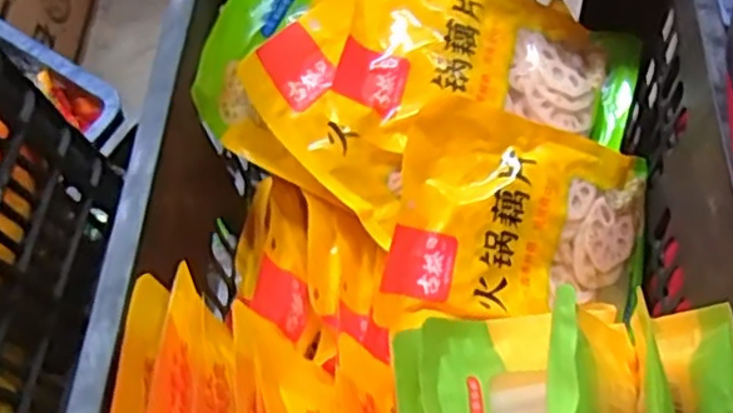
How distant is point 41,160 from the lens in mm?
568

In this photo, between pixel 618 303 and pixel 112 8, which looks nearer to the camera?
pixel 618 303

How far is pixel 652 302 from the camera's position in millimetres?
512

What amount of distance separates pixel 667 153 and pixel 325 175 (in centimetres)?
22.4

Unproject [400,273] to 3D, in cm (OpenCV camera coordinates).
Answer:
(2.2, 4.1, 46.8)

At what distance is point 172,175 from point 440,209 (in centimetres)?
15.8

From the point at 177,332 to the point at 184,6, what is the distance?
203mm

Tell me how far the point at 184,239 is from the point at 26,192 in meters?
0.149

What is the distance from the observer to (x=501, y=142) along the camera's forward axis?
1.593ft

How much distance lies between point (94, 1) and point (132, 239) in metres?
1.752

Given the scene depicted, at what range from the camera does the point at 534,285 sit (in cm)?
48.1

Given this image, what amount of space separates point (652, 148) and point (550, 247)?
119 millimetres

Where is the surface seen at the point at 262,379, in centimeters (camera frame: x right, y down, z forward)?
(-5.0, 8.5, 38.7)

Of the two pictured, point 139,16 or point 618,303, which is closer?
point 618,303

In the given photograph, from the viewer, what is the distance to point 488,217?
1.555ft

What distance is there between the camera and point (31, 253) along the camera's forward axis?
0.553 m

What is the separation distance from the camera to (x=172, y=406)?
371mm

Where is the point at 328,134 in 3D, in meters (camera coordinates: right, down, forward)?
(-0.023, -0.046, 0.491)

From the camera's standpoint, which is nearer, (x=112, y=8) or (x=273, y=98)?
(x=273, y=98)

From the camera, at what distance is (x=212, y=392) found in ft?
1.317

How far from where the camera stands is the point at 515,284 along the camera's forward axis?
48.0 centimetres
